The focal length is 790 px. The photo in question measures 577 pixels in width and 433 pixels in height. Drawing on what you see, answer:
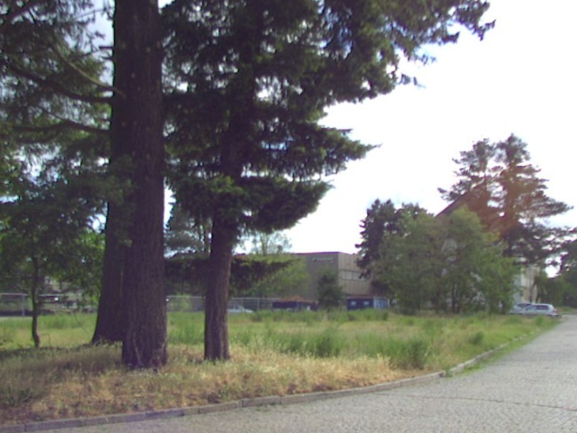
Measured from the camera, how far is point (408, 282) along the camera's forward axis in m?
74.2

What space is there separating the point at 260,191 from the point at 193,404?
391 centimetres

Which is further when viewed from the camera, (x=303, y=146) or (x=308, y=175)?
(x=308, y=175)

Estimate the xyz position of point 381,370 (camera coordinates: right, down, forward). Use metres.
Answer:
(1.88, 3.09, 16.27)

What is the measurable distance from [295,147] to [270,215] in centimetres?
141

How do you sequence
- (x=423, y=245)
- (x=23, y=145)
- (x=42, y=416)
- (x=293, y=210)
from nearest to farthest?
(x=42, y=416)
(x=293, y=210)
(x=23, y=145)
(x=423, y=245)

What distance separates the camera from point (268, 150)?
15003 millimetres

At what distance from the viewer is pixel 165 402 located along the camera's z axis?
11455 millimetres

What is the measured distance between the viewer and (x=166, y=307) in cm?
1334

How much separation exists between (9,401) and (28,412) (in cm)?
34

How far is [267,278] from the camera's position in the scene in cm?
1611

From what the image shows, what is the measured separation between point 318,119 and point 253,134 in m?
2.12

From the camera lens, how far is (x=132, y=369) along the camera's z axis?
42.4 feet

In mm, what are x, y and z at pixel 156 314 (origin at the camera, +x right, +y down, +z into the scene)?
(-2243, 1597, 13110)

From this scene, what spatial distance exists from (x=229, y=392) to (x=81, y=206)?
368 cm

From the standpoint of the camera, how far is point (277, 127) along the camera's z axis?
48.8 feet

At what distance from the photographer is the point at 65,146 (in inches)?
751

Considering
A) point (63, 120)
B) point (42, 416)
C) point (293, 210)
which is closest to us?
point (42, 416)

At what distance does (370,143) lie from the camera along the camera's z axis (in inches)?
602

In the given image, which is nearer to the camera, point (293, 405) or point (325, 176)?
point (293, 405)

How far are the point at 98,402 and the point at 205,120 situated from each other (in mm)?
5863

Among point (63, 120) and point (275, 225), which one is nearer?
point (275, 225)

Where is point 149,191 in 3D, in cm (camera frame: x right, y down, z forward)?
(-230, -40, 1295)
